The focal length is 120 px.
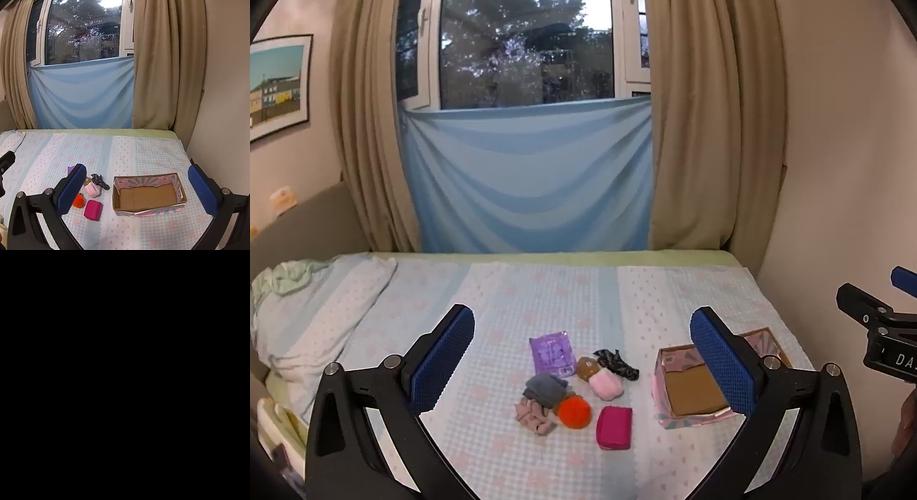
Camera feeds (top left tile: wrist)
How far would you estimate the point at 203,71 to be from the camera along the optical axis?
678mm

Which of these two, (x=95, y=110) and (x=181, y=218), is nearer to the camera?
(x=181, y=218)

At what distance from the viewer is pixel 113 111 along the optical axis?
3.807 ft

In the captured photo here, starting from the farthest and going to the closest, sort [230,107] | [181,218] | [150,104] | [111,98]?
[111,98] > [150,104] > [230,107] > [181,218]

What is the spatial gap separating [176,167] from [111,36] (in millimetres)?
1155

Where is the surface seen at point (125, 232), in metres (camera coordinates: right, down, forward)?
(-0.012, 0.439, 0.349)

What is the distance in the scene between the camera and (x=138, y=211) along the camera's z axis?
14.97 inches

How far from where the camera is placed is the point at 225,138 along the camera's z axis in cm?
51.8

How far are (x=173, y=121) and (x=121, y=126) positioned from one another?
1.702 ft

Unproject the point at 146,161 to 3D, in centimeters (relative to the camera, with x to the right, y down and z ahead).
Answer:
(13.0, 22.3, 70.6)

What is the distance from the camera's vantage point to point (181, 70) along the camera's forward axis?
0.727 m

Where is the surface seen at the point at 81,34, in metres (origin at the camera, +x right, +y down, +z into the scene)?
(-0.426, -0.836, 0.837)

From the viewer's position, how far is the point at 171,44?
0.640 m

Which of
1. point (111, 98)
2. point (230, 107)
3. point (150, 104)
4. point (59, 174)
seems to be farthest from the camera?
point (111, 98)

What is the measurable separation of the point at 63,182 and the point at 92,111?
1130mm

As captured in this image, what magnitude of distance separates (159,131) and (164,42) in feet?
2.321

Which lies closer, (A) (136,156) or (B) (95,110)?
(A) (136,156)

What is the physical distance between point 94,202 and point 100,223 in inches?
4.25

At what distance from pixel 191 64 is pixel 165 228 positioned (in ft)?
3.251

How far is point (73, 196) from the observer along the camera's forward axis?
0.078 meters

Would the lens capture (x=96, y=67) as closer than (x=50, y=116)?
Yes

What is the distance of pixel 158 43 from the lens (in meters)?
0.675

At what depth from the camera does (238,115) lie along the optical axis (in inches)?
16.19
